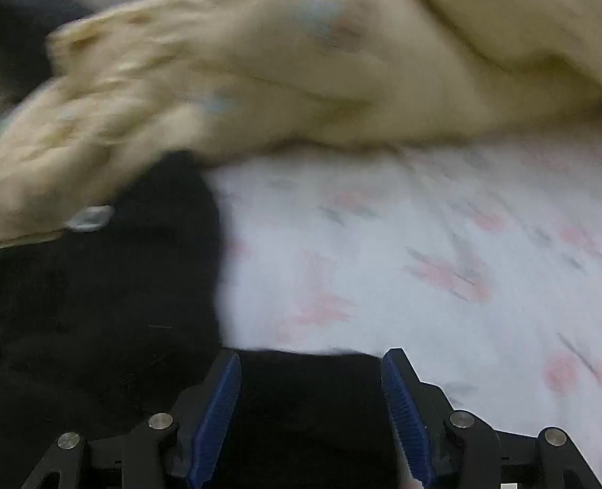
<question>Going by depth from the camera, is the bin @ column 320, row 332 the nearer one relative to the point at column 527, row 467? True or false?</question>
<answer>I don't see any bin in this image.</answer>
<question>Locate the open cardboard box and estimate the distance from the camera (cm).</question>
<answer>I don't see an open cardboard box.</answer>
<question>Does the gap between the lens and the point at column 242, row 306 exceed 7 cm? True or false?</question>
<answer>True</answer>
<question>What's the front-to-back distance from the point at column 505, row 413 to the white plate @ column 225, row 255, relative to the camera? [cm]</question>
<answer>I can't spot any white plate.</answer>
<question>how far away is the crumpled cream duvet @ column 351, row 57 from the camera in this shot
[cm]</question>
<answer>About 19.6 cm from the camera.</answer>
